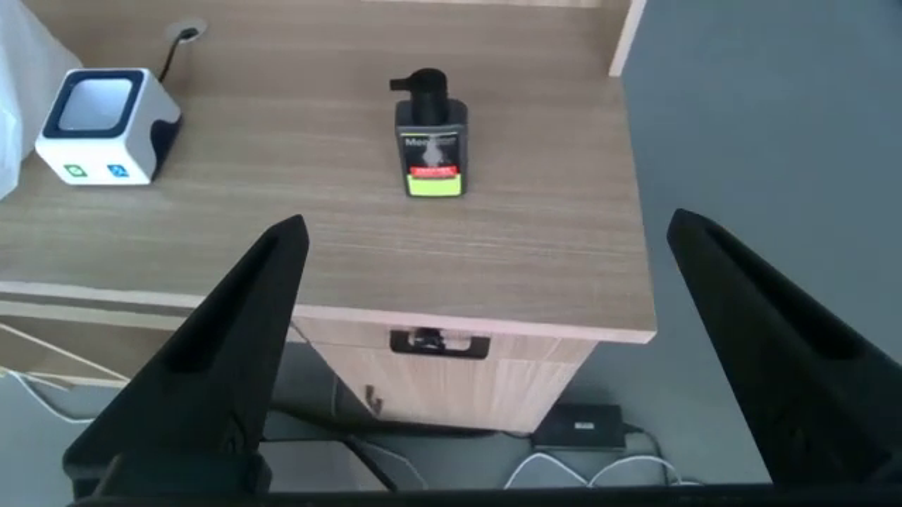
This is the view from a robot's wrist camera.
the bottle at pixel (430, 114) depth (centimeters):
39.1
the bag at pixel (35, 58) z distance from camera (centimeters):
52.3
the bottle at pixel (430, 114) - width (centimeters):
6.1
the bag at pixel (35, 58) / the bottle at pixel (430, 114) distance (centimeters):
48.9
